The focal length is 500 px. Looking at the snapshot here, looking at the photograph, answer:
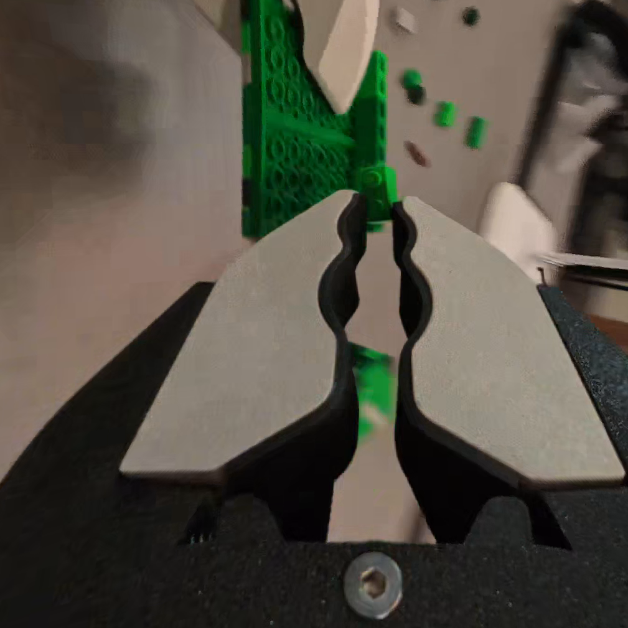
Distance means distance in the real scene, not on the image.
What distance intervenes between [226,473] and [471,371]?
0.123 feet

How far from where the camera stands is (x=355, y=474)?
1.197ft

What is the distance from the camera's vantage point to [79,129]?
7.22 inches

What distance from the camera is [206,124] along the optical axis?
0.706 feet

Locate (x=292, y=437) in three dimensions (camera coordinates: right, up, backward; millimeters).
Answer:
(-2, -15, -71)

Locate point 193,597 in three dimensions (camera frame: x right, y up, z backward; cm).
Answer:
(-1.1, -2.6, -5.5)

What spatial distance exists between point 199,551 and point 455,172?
0.361 m

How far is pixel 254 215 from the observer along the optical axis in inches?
5.16

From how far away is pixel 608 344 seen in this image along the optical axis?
78mm

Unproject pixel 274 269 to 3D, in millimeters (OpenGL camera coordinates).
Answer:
(-7, 10, -99)

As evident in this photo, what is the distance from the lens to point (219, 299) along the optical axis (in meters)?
0.094

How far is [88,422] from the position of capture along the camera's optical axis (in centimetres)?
7.6

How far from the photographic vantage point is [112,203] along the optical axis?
19.8cm

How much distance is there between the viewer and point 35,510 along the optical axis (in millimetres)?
68
